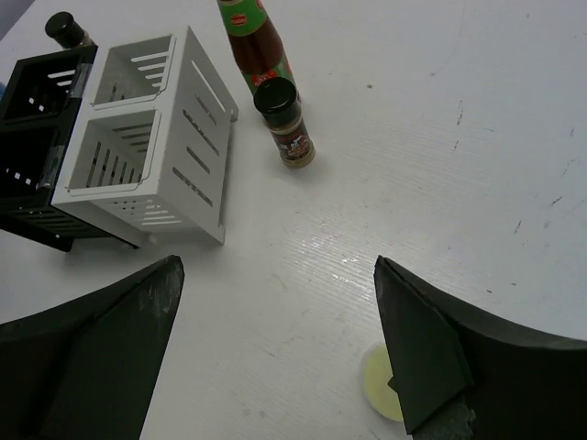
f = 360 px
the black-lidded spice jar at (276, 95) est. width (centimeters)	3.4
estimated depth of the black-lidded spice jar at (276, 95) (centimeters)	32.7
